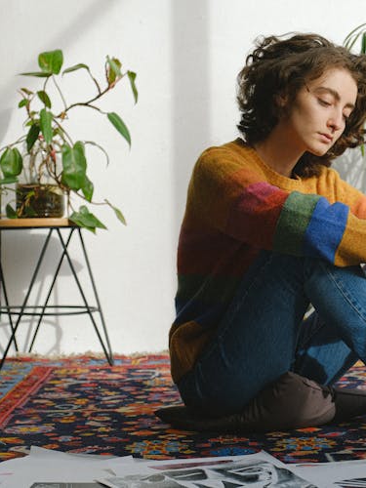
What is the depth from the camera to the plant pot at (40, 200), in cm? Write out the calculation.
Edge pixels: (15, 200), (65, 200)
Real size across the view ≈ 17.7 cm
Apparent size = 65 - 15 = 50 px
Focal length ≈ 760 px
Depth = focal length * real size / apparent size = 760 * 17.7 / 50 = 269.0 cm
